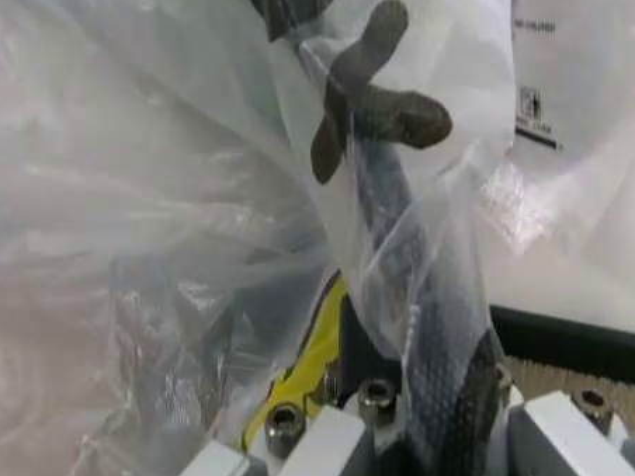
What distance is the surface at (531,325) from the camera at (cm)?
The surface at (531,325) sits 45.9 cm from the camera.
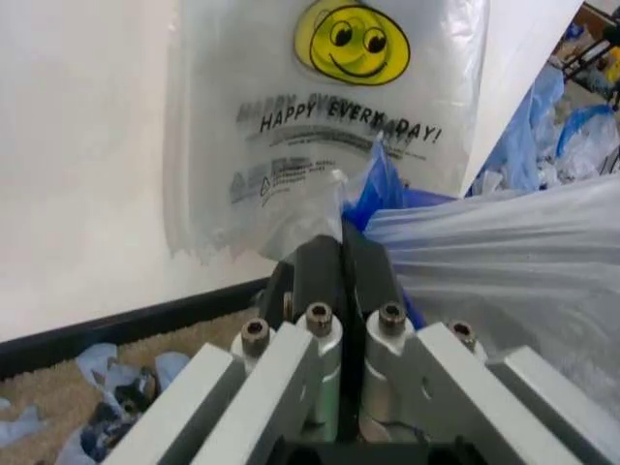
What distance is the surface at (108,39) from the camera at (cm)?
The surface at (108,39) sits 25.3 cm from the camera.
